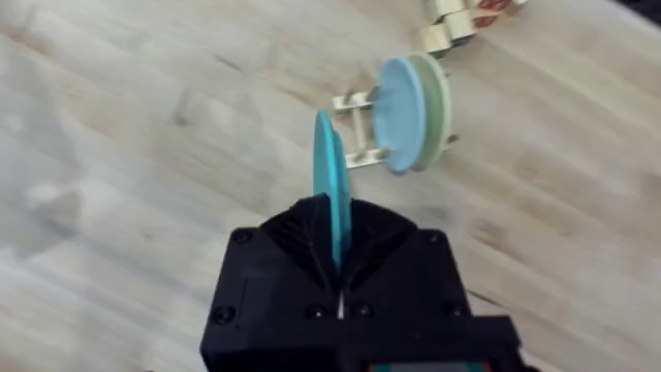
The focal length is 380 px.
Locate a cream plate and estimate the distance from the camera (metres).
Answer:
(435, 95), 0.351 metres

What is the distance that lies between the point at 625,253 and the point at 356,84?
0.398m

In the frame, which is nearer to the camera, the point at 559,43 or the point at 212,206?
the point at 212,206

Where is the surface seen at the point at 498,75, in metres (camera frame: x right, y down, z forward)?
(0.203, -0.130, 0.470)

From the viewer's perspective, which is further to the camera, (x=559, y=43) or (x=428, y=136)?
(x=559, y=43)

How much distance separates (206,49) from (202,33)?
1.9 cm

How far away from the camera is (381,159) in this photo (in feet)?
1.410

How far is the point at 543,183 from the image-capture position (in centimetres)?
46.8

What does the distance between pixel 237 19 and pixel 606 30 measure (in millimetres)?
471

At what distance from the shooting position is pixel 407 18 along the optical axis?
462 millimetres

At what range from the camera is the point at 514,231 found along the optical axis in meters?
0.459

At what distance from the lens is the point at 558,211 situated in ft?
1.533

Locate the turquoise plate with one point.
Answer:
(331,191)

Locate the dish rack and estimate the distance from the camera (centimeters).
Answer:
[354, 131], 44.3 centimeters

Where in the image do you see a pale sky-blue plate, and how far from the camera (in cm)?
(397,112), 38.8 cm

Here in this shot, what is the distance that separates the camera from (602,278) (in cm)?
46.8

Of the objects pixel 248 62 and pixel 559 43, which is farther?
pixel 559 43

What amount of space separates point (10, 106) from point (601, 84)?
69.8cm

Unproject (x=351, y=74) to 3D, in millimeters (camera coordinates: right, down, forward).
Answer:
(20, -126, 449)

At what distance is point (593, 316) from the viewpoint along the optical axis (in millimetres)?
463

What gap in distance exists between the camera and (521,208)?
462 mm
